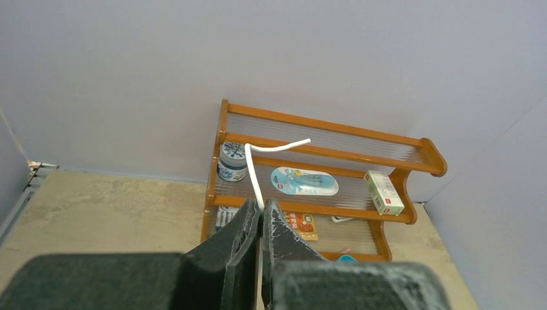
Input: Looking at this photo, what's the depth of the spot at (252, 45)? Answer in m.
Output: ~0.506 m
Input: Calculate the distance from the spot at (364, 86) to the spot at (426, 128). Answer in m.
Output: ~0.238 m
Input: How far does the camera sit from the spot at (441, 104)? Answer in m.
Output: ~0.654 m
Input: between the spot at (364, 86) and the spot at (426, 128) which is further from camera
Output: the spot at (426, 128)
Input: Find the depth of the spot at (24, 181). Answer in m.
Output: ~0.641 m
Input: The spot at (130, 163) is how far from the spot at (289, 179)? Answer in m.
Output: ~0.401 m
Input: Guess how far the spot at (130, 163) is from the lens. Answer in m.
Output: ~0.693 m
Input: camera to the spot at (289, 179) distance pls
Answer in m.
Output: ~0.644 m
